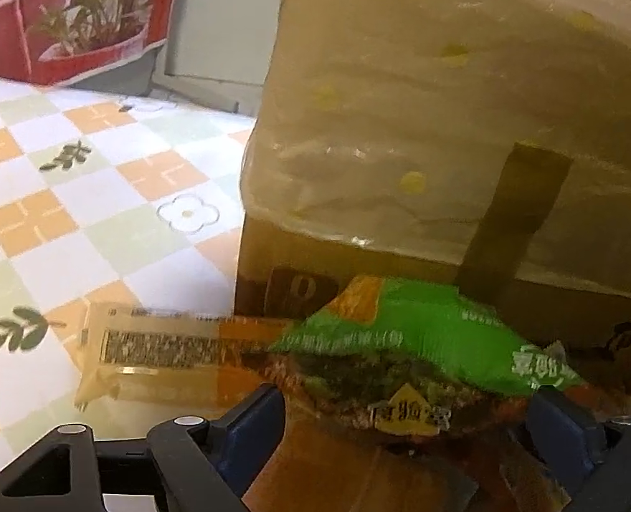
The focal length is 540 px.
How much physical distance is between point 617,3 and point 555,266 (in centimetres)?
13.1

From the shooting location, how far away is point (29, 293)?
0.282 m

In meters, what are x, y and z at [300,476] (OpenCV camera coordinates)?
(-0.008, 0.086, 0.196)

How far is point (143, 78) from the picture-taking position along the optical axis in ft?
4.578

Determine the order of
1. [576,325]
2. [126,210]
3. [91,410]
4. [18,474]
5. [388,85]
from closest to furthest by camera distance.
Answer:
[18,474] < [388,85] < [91,410] < [576,325] < [126,210]

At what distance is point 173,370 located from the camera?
238 mm

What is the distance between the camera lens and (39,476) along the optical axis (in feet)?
0.268

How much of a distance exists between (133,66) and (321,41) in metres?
1.312

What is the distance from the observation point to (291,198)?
0.236 m

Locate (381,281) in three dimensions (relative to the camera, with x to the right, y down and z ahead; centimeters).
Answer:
(2.7, 1.1, 22.0)

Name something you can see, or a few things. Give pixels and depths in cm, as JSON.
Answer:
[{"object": "tall cardboard box", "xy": [508, 128], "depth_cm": 19.8}, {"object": "pale orange packet", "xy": [158, 357], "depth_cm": 24.0}, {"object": "green snack packet", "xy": [416, 350], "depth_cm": 18.3}]

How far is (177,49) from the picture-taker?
155.0cm

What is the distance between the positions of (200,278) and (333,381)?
15.1 centimetres

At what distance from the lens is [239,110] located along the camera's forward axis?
4.945 ft

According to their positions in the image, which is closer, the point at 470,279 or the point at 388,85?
the point at 388,85

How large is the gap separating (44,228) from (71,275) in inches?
1.99

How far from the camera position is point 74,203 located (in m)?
0.347

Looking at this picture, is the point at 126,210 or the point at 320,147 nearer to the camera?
the point at 320,147
